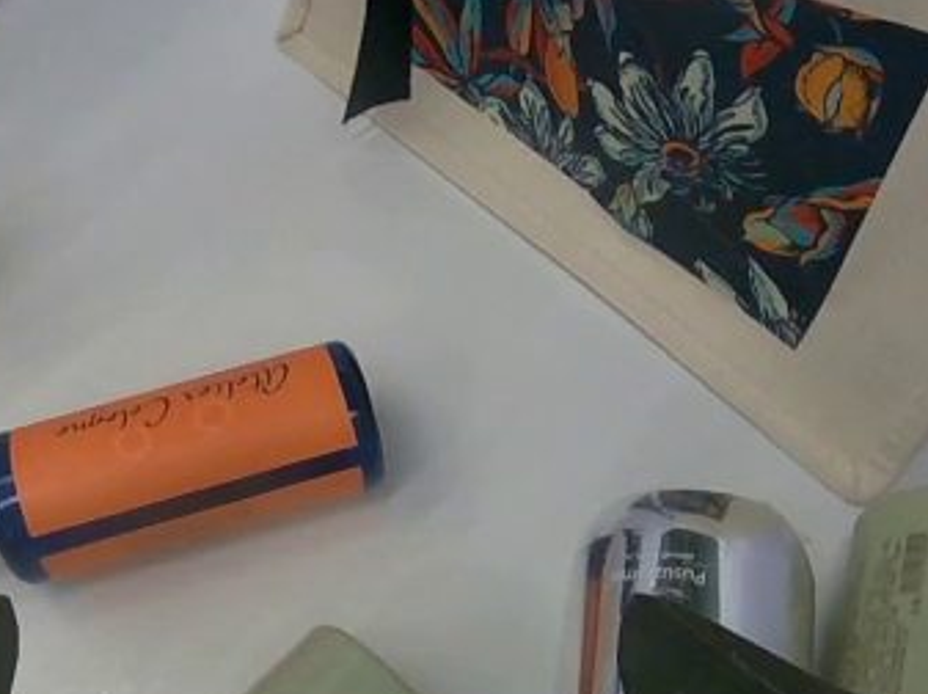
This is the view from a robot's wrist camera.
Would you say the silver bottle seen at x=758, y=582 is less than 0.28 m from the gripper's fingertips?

Yes

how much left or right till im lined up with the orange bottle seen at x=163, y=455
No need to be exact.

It's 0.05 m to the left.

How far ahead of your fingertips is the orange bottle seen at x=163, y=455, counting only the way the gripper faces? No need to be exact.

I'd say 0.16 m.

